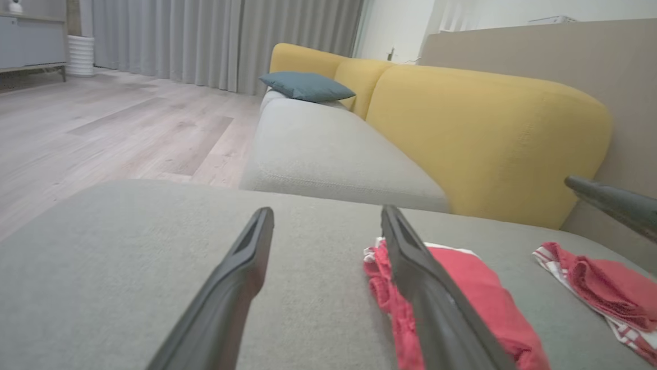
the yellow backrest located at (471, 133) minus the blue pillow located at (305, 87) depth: -895 millimetres
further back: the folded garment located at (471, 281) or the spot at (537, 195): The spot at (537, 195)
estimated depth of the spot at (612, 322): 319 millimetres
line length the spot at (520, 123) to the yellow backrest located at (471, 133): 140 millimetres
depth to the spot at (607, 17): 991 millimetres
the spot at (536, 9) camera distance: 1318 millimetres
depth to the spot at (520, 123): 651 millimetres
